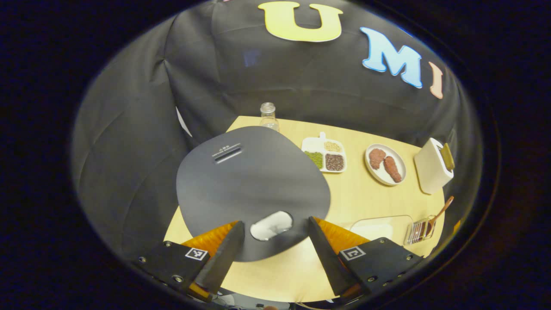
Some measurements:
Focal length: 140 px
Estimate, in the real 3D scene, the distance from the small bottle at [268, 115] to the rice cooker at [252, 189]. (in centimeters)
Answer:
26.8 cm.
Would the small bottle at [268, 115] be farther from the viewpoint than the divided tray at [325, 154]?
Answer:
No.
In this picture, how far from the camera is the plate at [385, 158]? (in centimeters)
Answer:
42.2 cm.
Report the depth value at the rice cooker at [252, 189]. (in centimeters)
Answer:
17.9 cm.
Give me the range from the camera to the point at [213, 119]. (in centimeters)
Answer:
72.7 cm.
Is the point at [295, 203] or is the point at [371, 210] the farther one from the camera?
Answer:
The point at [371, 210].
